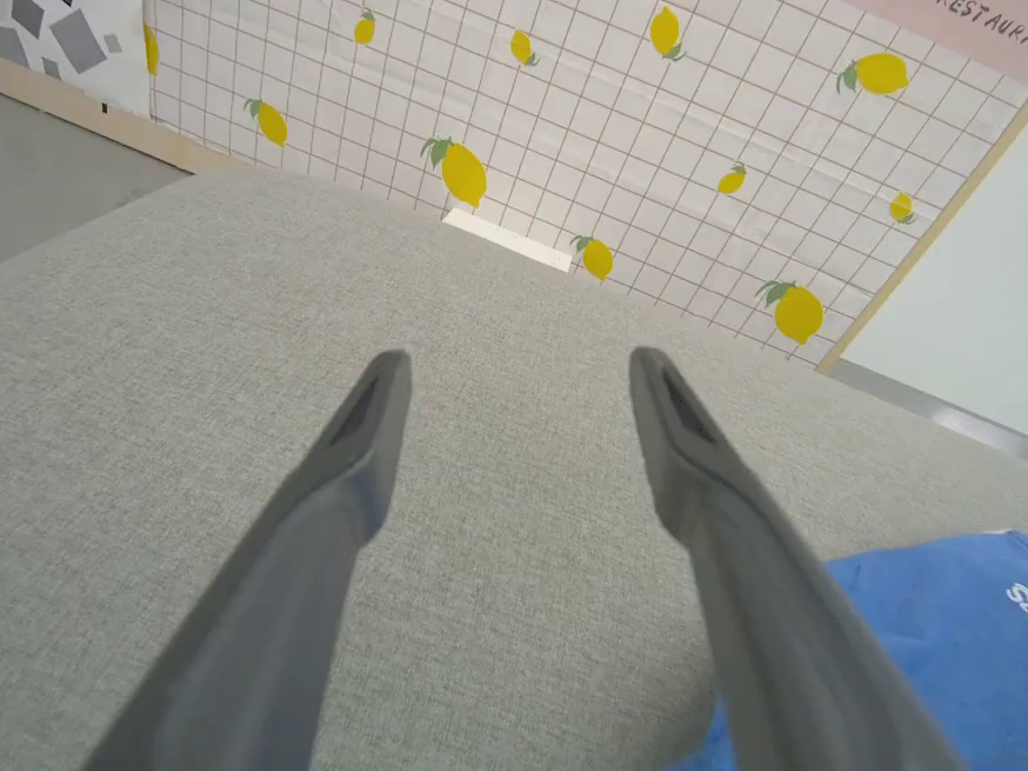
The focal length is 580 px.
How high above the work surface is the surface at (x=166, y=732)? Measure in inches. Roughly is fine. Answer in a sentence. Relative to the work surface, the height of the surface at (x=166, y=732) is 5 in.
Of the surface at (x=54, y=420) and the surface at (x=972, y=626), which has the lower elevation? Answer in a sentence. The one that's lower is the surface at (x=54, y=420).
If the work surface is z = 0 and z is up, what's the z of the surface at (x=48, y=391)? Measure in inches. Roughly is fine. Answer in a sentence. Measured up from the work surface, the surface at (x=48, y=391) is at 0 in.
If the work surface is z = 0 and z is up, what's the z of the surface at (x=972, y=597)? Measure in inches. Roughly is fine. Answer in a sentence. The surface at (x=972, y=597) is 1 in above the work surface.
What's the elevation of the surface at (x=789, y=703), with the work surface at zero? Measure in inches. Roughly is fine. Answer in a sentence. The surface at (x=789, y=703) is 6 in above the work surface.
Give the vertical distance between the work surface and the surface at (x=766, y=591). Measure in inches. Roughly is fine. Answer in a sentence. Measured up from the work surface, the surface at (x=766, y=591) is at 6 in.
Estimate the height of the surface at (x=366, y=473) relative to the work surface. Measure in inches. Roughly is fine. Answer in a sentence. Relative to the work surface, the height of the surface at (x=366, y=473) is 5 in.
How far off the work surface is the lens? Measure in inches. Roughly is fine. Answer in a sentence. The lens's height over the work surface is 8 in.
